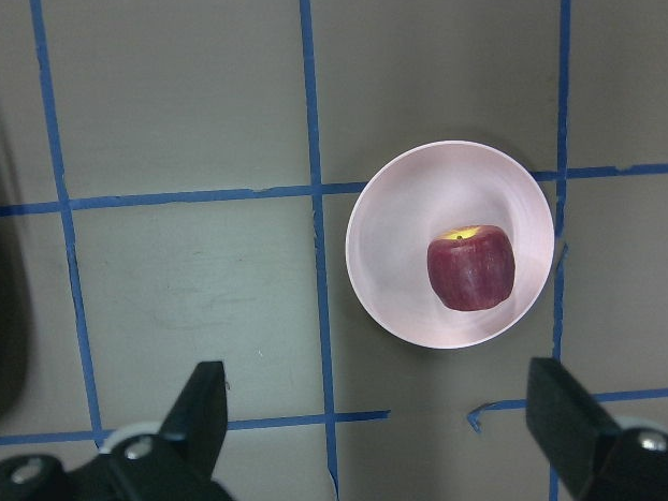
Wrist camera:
Q: the camera and the apple near (470, 267) more than 94 cm apart?
A: No.
Q: how far away is the plate near (385, 274) from the camera in this shot
A: 49.0 cm.
Q: Compute the depth of the spot at pixel (201, 325) in camera coordinates.
A: 50.0 cm.
